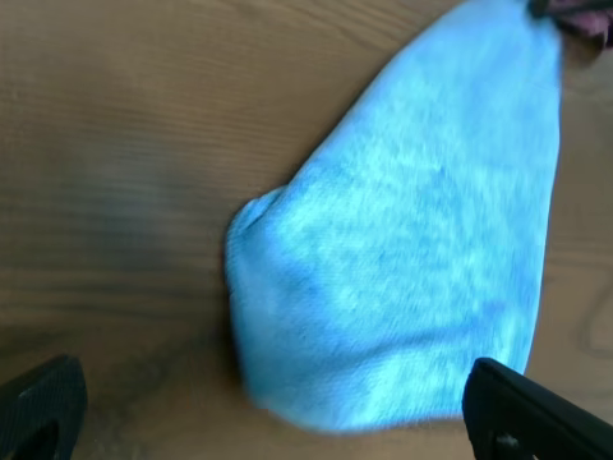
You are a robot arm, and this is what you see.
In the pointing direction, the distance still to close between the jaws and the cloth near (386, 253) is 12.3 centimeters.
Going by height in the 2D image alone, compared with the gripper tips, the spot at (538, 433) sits lower.
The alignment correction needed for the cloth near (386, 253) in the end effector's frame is 6.2 centimeters to the right and 3.7 centimeters down.
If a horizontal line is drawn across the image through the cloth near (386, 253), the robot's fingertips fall below it.
